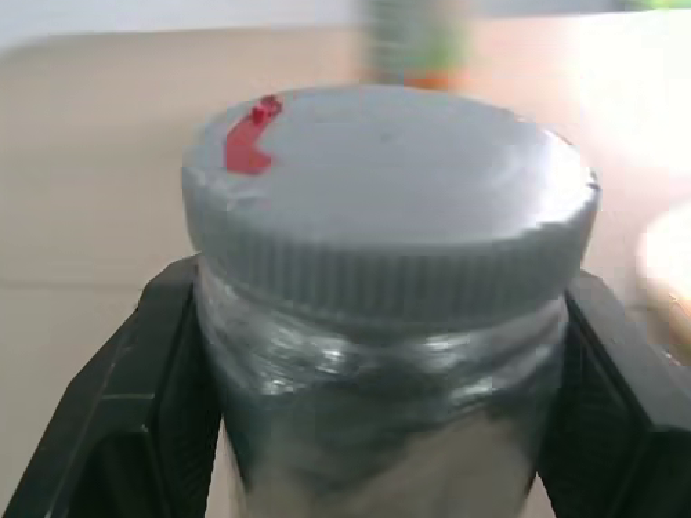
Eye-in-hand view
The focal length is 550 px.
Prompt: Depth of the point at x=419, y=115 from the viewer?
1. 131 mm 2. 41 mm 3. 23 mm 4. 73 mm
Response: 4

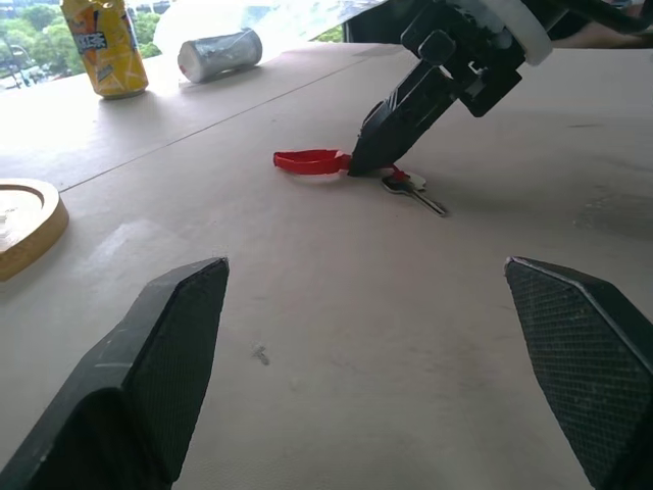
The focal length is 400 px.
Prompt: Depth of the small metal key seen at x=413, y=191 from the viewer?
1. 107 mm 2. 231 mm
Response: 2

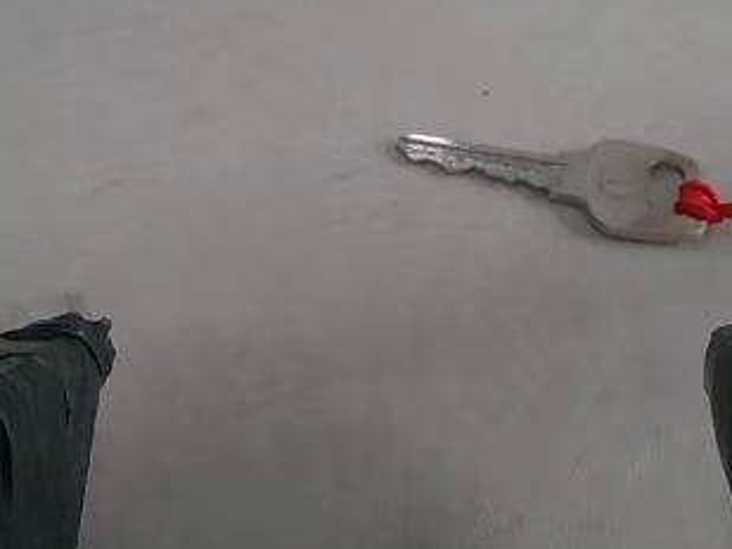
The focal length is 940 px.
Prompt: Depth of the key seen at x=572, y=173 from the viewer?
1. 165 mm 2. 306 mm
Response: 1

